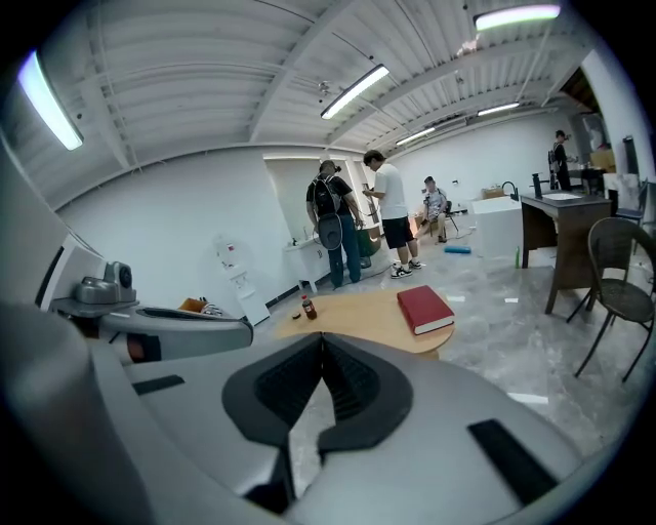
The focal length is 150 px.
Give me the range from the camera to point x=423, y=165. Round it.
Approx. 393 centimetres
Determine the distance from point x=351, y=215 to point x=358, y=269. Round it.
Approx. 77 centimetres
Distance from point x=302, y=208 to point x=423, y=165? Round it.
Approx. 409 centimetres
What depth does the camera see point x=358, y=269 at? Round it.
Approx. 224 centimetres
What depth does the camera see point x=289, y=332 at? Round it.
Approx. 86 centimetres
